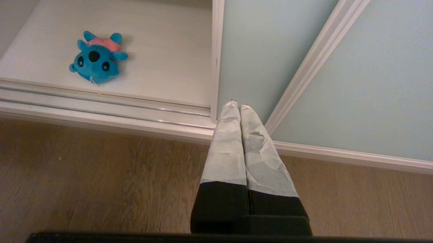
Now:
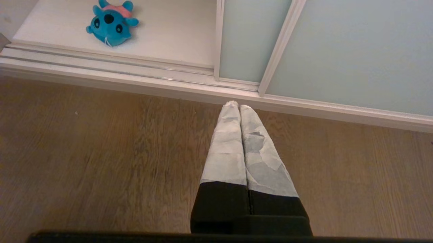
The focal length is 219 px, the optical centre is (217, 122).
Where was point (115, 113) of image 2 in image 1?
[102, 158]
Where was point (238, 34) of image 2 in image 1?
[237, 86]
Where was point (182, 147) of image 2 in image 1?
[175, 198]
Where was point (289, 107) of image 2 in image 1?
[293, 151]
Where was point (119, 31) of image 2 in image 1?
[106, 69]
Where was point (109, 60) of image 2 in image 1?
[96, 99]
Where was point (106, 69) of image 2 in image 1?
[91, 110]
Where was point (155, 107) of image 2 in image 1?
[147, 150]
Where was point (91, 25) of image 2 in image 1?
[75, 63]
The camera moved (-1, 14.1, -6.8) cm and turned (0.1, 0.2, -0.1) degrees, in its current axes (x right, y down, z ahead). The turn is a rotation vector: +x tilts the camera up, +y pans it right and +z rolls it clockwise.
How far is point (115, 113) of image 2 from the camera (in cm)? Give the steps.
In image 1: (102, 158)
Lens distortion: small
Without the rotation = (102, 158) rotated by (-0.1, -0.2, 0.1) degrees = (101, 158)
Disparity in y = 158 - 113 = 45 px
Pixels from centre = 158 - 122 = 36 px
Depth = (focal length * move down - pixels from centre * move ahead) / disparity = (219 * 14.1 - 36 * (-6.8)) / 45 = (3087.9 - (-244.8)) / 45 = 3332.7 / 45 = 74.1 cm
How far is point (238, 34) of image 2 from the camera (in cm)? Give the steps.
In image 1: (237, 86)
Lens distortion: small
Without the rotation = (237, 86) rotated by (-0.1, -0.2, 0.1) degrees = (236, 86)
Disparity in y = 86 - 34 = 52 px
Pixels from centre = 86 - 122 = -36 px
Depth = (focal length * move down - pixels from centre * move ahead) / disparity = (219 * 14.1 - (-36) * (-6.8)) / 52 = (3087.9 - 244.8) / 52 = 2843.1 / 52 = 54.7 cm
